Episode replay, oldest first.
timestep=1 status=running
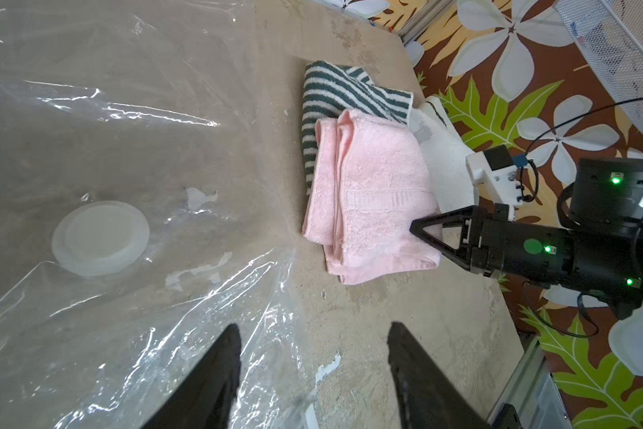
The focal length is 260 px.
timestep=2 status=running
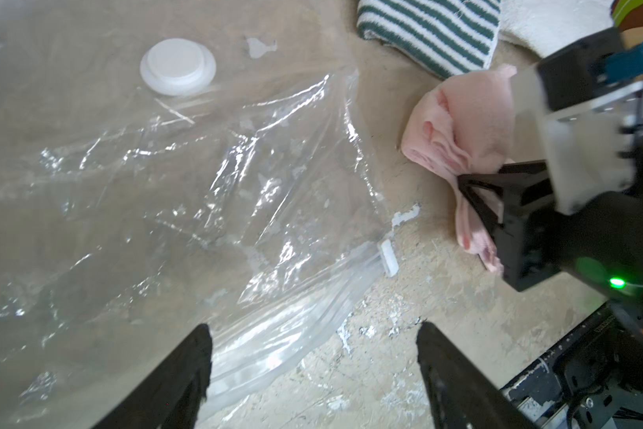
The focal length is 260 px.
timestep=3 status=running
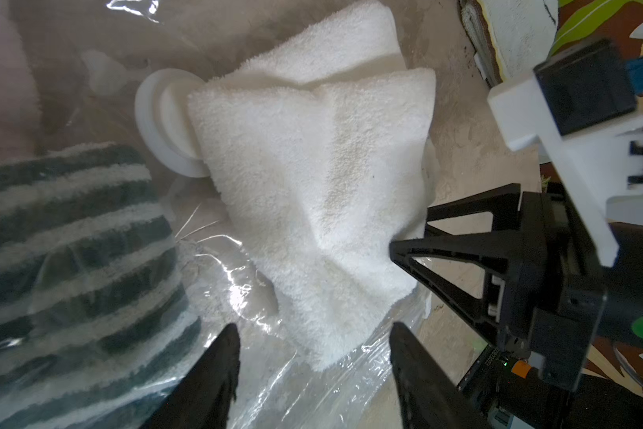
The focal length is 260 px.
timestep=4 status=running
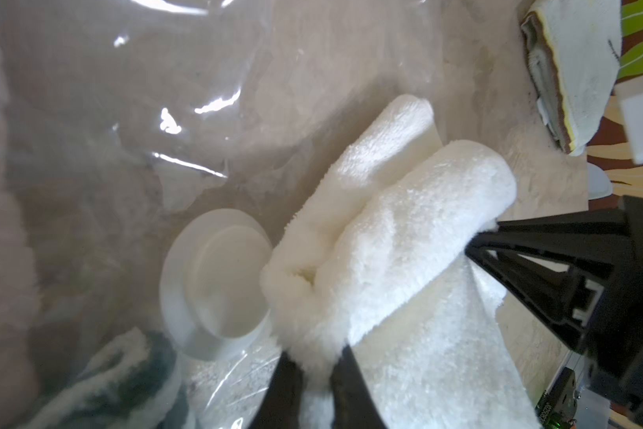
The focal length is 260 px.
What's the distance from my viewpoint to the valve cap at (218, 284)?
4.9 in
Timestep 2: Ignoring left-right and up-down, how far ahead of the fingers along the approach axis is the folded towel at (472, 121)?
7.0 in
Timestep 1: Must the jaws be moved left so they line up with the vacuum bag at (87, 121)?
Yes
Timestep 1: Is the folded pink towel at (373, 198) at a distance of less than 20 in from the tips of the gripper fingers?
Yes
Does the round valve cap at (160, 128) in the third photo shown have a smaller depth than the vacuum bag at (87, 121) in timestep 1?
Yes
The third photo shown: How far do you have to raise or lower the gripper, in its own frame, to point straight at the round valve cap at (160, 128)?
Up 2.2 in
